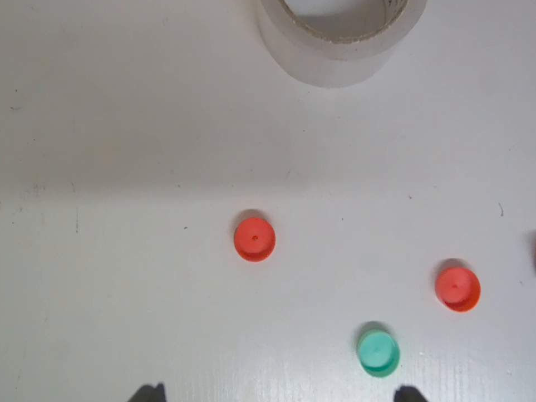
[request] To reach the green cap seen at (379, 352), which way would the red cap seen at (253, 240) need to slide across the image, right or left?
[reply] right
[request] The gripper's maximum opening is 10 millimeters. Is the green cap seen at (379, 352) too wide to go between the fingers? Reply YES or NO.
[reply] YES
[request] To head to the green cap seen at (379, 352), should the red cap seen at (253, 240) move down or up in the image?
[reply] down
